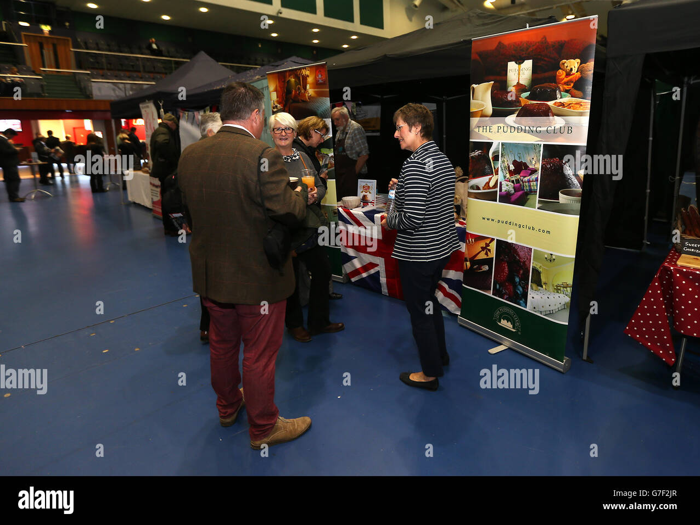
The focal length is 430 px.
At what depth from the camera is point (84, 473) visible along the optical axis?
189 centimetres

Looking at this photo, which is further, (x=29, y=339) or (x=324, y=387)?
(x=29, y=339)

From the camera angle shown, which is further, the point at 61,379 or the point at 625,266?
the point at 625,266

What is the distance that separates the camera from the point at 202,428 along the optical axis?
2.17 meters

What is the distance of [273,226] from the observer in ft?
5.65

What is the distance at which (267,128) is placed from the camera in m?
4.25

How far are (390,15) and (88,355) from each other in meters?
17.8

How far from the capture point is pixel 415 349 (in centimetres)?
287

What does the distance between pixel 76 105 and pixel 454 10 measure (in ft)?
44.9

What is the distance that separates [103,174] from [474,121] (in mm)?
13151

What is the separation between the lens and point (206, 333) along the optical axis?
3.05 m

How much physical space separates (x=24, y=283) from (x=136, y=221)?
10.3ft

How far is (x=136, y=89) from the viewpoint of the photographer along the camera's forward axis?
46.1 ft

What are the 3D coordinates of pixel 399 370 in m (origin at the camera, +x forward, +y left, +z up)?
(2.64, -0.31, -0.66)

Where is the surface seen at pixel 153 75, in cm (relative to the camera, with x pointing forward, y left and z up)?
(1466, 672, 639)

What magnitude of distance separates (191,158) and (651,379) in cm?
272

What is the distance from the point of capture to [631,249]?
4910 millimetres

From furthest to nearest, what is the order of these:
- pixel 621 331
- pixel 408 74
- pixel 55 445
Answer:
pixel 408 74, pixel 621 331, pixel 55 445

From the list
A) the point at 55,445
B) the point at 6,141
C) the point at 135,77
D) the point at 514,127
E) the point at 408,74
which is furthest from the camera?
the point at 135,77

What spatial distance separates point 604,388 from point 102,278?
14.9ft

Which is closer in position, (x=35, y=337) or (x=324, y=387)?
(x=324, y=387)

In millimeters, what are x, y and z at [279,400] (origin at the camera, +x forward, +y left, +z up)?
(2382, 393, -766)

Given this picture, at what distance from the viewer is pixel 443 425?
2.13 m
